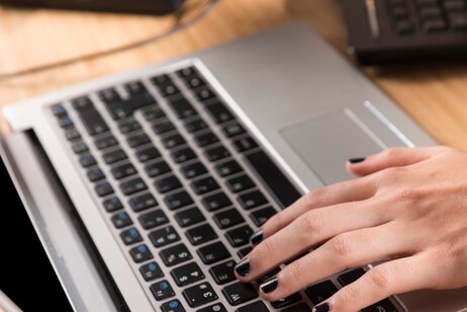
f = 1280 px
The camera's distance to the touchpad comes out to 94.2 centimetres.
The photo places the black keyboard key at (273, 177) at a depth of 90.7 centimetres.
